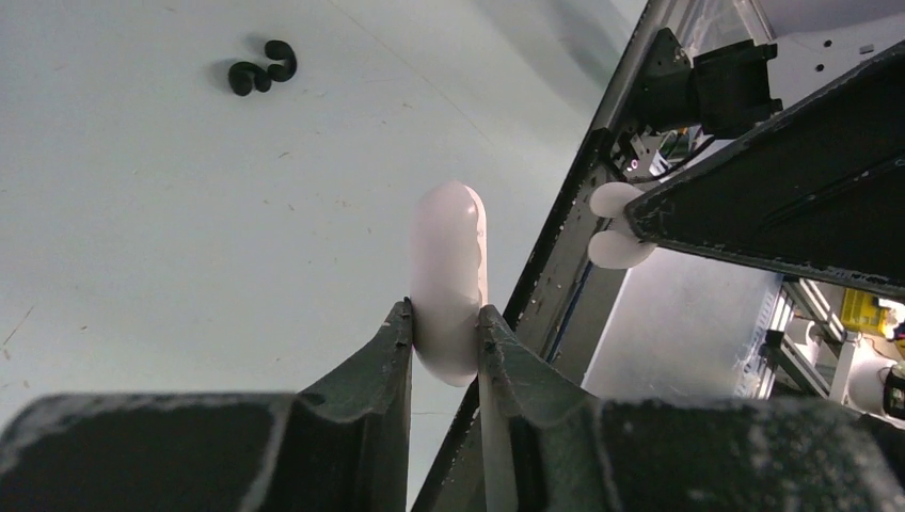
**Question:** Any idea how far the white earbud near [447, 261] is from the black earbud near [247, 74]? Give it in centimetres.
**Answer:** Straight line: 24.9 cm.

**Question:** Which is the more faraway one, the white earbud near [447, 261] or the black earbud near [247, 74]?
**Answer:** My answer is the black earbud.

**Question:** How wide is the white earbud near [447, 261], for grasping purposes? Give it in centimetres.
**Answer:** That'd be about 2.4 cm.

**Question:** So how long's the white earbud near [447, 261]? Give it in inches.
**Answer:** My estimate is 2.5 in.

